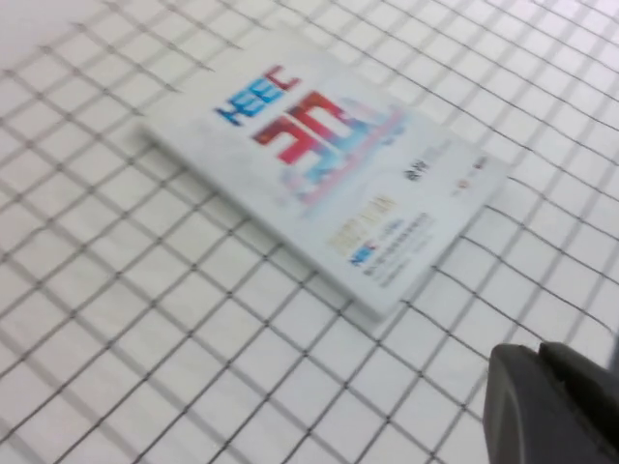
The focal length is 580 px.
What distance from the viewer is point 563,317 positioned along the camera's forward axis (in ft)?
1.707

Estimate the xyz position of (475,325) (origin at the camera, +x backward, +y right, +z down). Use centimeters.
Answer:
(-50.4, 14.6, 7.4)

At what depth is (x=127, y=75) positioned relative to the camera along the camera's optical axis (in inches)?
24.03

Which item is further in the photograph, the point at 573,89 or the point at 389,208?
the point at 573,89

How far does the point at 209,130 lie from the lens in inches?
22.39

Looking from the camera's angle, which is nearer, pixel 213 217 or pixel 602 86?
pixel 213 217

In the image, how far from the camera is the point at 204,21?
2.190ft

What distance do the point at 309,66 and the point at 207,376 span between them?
1.164 ft

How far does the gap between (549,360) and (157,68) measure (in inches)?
23.29

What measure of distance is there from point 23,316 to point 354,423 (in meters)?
0.274

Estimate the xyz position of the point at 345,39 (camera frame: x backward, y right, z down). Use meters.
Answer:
(-0.682, 0.047, -0.234)

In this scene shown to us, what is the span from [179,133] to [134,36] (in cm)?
15.7

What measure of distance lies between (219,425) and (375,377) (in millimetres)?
128

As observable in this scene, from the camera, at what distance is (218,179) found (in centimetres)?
54.0

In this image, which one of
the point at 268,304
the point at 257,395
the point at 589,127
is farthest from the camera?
the point at 589,127

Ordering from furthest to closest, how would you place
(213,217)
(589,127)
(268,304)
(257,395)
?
(589,127), (213,217), (268,304), (257,395)

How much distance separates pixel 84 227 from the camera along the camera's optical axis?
1.682 feet

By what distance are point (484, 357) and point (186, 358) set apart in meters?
0.245

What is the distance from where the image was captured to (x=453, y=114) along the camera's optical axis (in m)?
0.639

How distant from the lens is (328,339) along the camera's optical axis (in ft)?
1.583

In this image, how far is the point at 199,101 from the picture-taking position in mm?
586

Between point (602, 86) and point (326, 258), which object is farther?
point (602, 86)

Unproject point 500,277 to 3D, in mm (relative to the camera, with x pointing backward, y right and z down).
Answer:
(-534, 177, 35)
